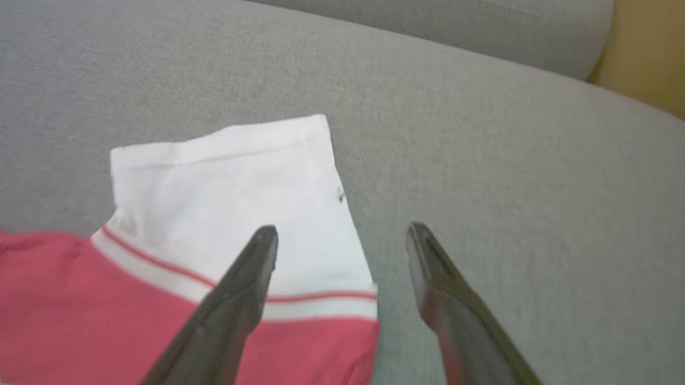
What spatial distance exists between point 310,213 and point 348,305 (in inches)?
2.06

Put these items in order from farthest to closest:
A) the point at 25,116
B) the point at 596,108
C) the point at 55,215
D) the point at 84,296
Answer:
1. the point at 596,108
2. the point at 25,116
3. the point at 55,215
4. the point at 84,296

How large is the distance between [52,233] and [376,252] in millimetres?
173

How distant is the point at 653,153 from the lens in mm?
239

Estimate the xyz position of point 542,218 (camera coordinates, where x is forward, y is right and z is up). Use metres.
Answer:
(0.202, 0.125, -0.016)

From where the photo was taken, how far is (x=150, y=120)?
0.660ft

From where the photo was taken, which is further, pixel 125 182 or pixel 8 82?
pixel 8 82

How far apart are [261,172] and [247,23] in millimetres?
137

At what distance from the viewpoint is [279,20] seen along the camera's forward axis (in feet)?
0.836

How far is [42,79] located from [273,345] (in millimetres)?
234

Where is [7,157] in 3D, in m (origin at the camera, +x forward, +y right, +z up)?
(0.184, -0.201, 0.022)

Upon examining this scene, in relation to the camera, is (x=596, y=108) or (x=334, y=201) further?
(x=596, y=108)

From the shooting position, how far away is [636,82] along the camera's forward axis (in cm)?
36.2

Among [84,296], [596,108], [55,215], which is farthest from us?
[596,108]

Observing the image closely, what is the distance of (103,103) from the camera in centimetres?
20.4

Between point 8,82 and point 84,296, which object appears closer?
point 84,296

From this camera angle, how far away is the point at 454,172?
20.7cm

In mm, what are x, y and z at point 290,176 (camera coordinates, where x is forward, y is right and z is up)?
(183, -29, 9)

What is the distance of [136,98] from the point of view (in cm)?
20.8

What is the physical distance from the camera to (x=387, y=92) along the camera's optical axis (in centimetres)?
23.0

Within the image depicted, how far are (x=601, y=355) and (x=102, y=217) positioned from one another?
0.951 feet

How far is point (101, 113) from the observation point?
201 millimetres

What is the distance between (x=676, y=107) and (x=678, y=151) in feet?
0.449
